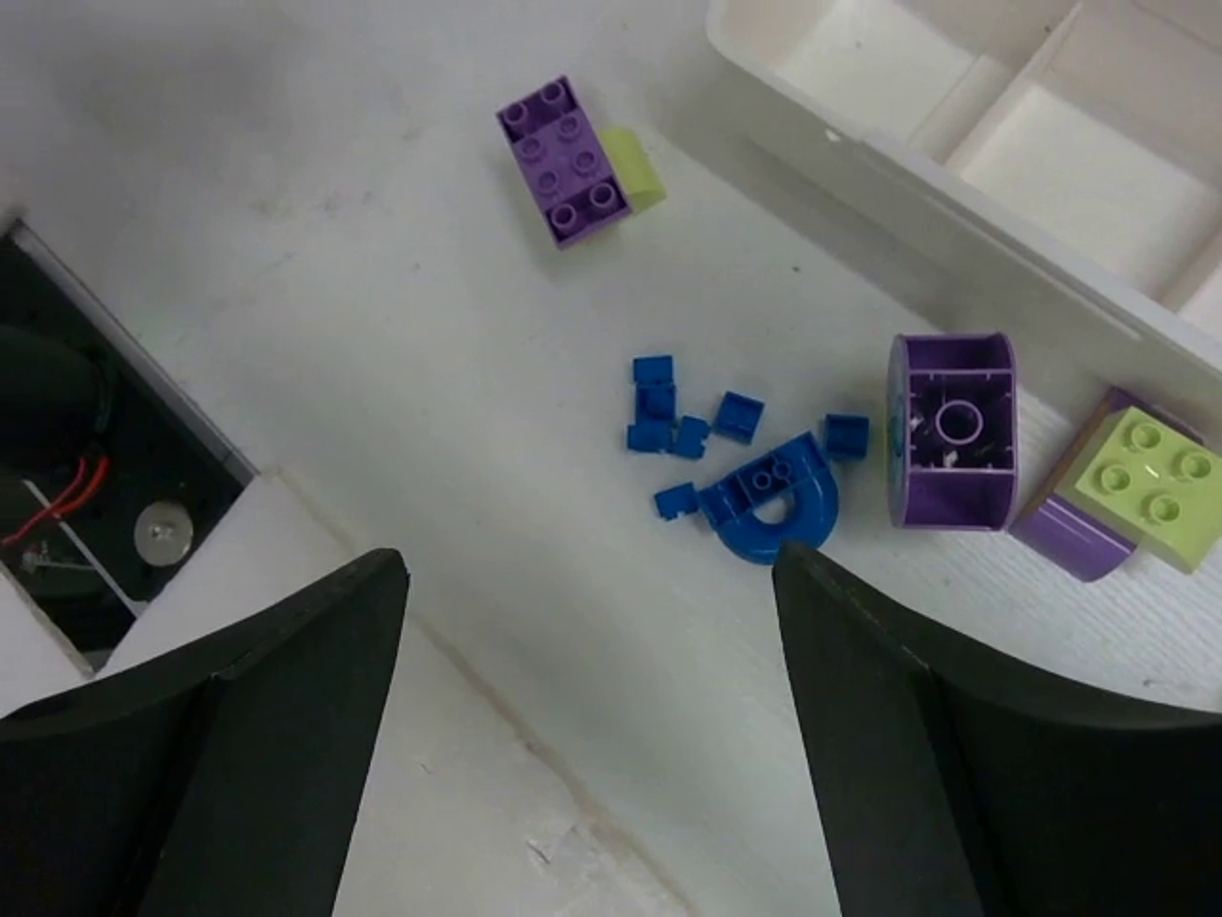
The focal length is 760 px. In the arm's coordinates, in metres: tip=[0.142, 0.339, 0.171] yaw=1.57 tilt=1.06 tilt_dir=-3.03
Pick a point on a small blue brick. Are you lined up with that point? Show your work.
Small blue brick: pixel (739, 411)
Going straight down, the gripper lands at: (680, 580)
Offset right in the picture ≈ 0.026 m
Offset up in the picture ≈ 0.063 m
Picture right, in the arm's axes = (cos(yaw), sin(yaw)) = (cos(1.57), sin(1.57)) = (0.001, 1.000)
Picture up, in the arm's axes = (-sin(yaw), cos(yaw)) = (-1.000, 0.001)
Move = offset right × picture right + offset up × picture up = 0.026 × (0.001, 1.000) + 0.063 × (-1.000, 0.001) = (-0.063, 0.026) m
Target = tip + move = (0.142, 0.339) + (-0.063, 0.026) = (0.079, 0.365) m
Length of the move = √((-0.063)² + 0.026²) = 0.068 m
Lined up (within 0.02 m)? 0.068 ≥ 0.02, so no
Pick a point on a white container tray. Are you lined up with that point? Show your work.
White container tray: pixel (1033, 142)
Going straight down, the gripper lands at: (680, 580)
Offset right in the picture ≈ 0.141 m
Offset up in the picture ≈ 0.159 m
Picture right, in the arm's axes = (cos(yaw), sin(yaw)) = (cos(1.57), sin(1.57)) = (0.001, 1.000)
Picture up, in the arm's axes = (-sin(yaw), cos(yaw)) = (-1.000, 0.001)
Move = offset right × picture right + offset up × picture up = 0.141 × (0.001, 1.000) + 0.159 × (-1.000, 0.001) = (-0.159, 0.141) m
Target = tip + move = (0.142, 0.339) + (-0.159, 0.141) = (-0.017, 0.480) m
Length of the move = √((-0.159)² + 0.141²) = 0.213 m
Lined up (within 0.02 m)? 0.213 ≥ 0.02, so no
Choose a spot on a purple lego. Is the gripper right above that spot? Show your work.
Purple lego: pixel (548, 132)
Going straight down, the gripper lands at: (680, 580)
Offset right in the picture ≈ -0.039 m
Offset up in the picture ≈ 0.167 m
Picture right, in the arm's axes = (cos(yaw), sin(yaw)) = (cos(1.57), sin(1.57)) = (0.001, 1.000)
Picture up, in the arm's axes = (-sin(yaw), cos(yaw)) = (-1.000, 0.001)
Move = offset right × picture right + offset up × picture up = -0.039 × (0.001, 1.000) + 0.167 × (-1.000, 0.001) = (-0.167, -0.039) m
Target = tip + move = (0.142, 0.339) + (-0.167, -0.039) = (-0.025, 0.300) m
Length of the move = √((-0.167)² + (-0.039)²) = 0.171 m
Lined up (within 0.02 m)? 0.171 ≥ 0.02, so no
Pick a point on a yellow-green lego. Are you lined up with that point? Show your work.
Yellow-green lego: pixel (1142, 478)
Going straight down, the gripper lands at: (680, 580)
Offset right in the picture ≈ 0.150 m
Offset up in the picture ≈ 0.026 m
Picture right, in the arm's axes = (cos(yaw), sin(yaw)) = (cos(1.57), sin(1.57)) = (0.001, 1.000)
Picture up, in the arm's axes = (-sin(yaw), cos(yaw)) = (-1.000, 0.001)
Move = offset right × picture right + offset up × picture up = 0.150 × (0.001, 1.000) + 0.026 × (-1.000, 0.001) = (-0.026, 0.150) m
Target = tip + move = (0.142, 0.339) + (-0.026, 0.150) = (0.116, 0.489) m
Length of the move = √((-0.026)² + 0.150²) = 0.152 m
Lined up (within 0.02 m)? 0.152 ≥ 0.02, so no
